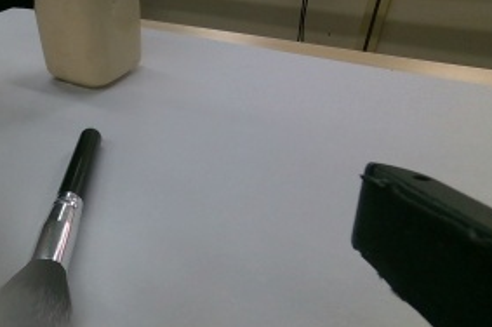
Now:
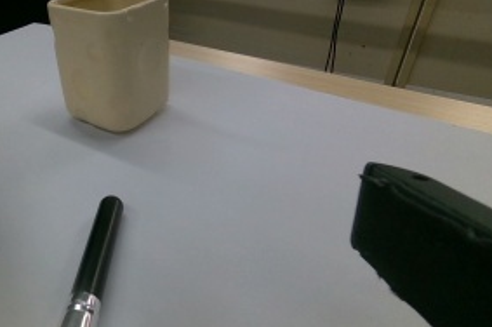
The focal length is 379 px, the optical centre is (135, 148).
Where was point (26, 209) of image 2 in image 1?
[13, 148]
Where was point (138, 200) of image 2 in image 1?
[114, 137]
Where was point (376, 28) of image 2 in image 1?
[340, 16]
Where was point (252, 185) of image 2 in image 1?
[217, 121]
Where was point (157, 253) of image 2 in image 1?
[132, 173]
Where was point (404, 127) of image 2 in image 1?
[351, 75]
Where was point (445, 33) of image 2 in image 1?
[402, 20]
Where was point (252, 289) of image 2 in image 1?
[215, 193]
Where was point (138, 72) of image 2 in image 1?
[111, 28]
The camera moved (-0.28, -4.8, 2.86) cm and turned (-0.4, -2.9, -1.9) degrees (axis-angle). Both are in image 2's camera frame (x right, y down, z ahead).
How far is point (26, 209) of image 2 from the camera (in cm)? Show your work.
Match in image 1: (13, 148)
Lens distortion: small
With the camera's turn undone = (13, 148) rotated by (0.4, 2.9, 1.9) degrees = (34, 142)
Disparity in y = 142 - 209 = -67 px
Pixels from centre = 142 - 148 = -6 px
Depth = (focal length * move down - pixels from centre * move ahead) / disparity = (379 * (-4.8) - (-6) * 2.86) / (-67) = (-1819.2 - (-17.16)) / (-67) = -1802.04 / (-67) = 26.9 cm
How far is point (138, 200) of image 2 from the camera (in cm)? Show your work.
Match in image 1: (114, 137)
Lens distortion: small
With the camera's turn undone = (114, 137) rotated by (0.4, 2.9, 1.9) degrees = (134, 134)
Disparity in y = 134 - 200 = -66 px
Pixels from centre = 134 - 148 = -14 px
Depth = (focal length * move down - pixels from centre * move ahead) / disparity = (379 * (-4.8) - (-14) * 2.86) / (-66) = (-1819.2 - (-40.04)) / (-66) = -1779.16 / (-66) = 27.0 cm
